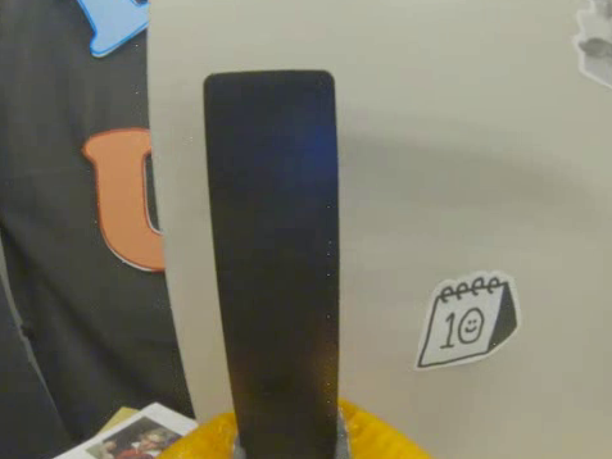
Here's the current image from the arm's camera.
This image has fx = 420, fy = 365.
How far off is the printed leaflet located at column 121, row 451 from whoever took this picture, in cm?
21 centimeters
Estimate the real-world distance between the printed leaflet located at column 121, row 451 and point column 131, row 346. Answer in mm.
523 millimeters
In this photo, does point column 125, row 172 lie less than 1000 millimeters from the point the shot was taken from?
yes
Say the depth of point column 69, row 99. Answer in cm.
65 centimeters
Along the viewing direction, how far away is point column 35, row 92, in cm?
66 centimeters
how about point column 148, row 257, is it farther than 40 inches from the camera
no
